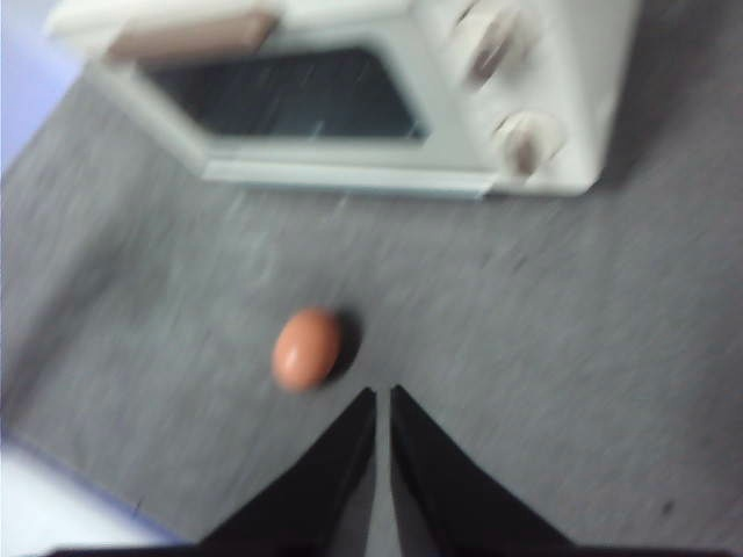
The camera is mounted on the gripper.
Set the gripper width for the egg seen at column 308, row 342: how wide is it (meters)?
About 0.043 meters across.

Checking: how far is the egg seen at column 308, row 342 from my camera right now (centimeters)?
About 35.3 centimeters.

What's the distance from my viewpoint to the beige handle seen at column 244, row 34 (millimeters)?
Looks like 276 millimeters.

